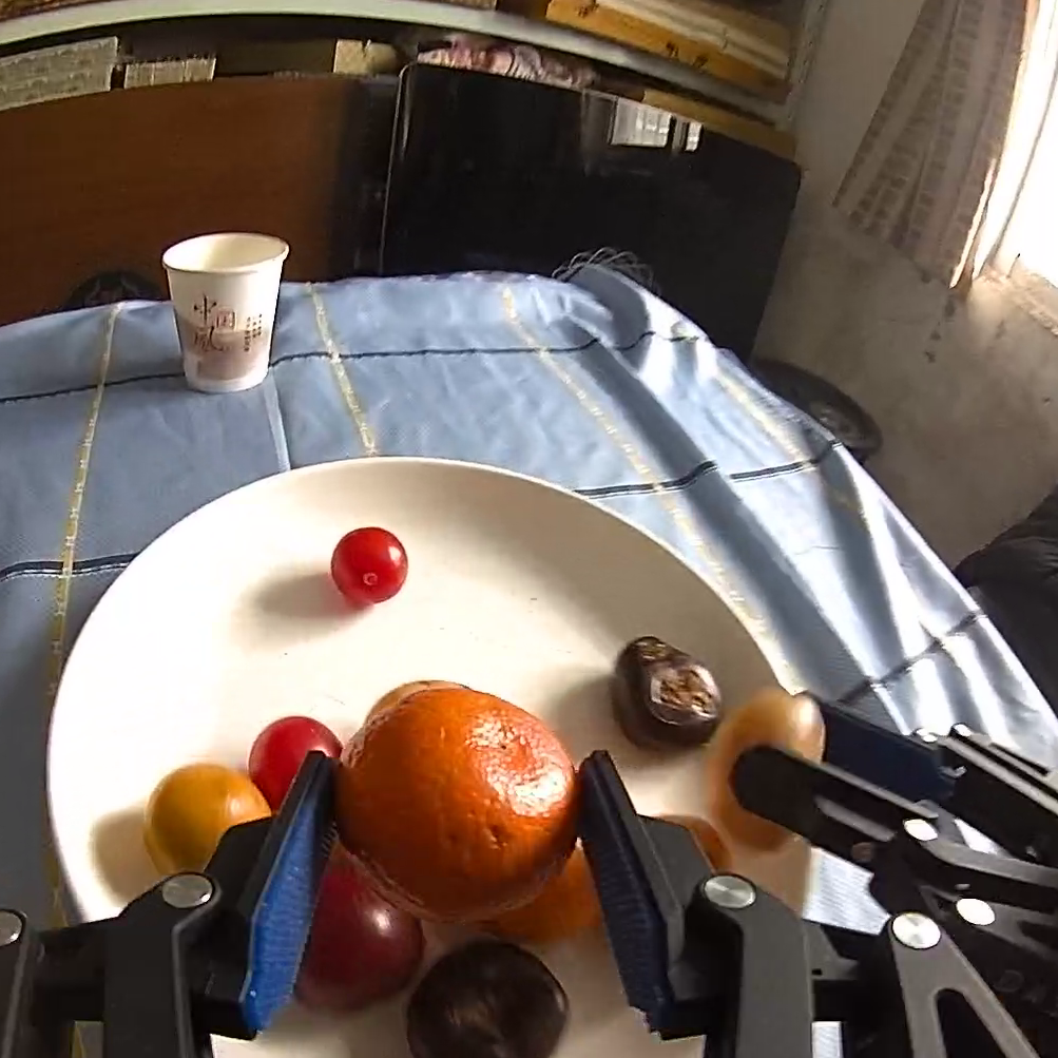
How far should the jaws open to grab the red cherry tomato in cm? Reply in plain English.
I'd estimate 3.0 cm.
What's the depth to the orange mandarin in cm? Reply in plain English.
Depth: 10.0 cm.
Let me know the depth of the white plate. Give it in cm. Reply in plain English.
Somewhere near 24.0 cm.
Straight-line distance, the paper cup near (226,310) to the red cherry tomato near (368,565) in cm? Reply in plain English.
Somewhere around 19.1 cm.
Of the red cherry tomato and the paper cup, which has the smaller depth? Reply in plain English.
Pretty sure it's the red cherry tomato.
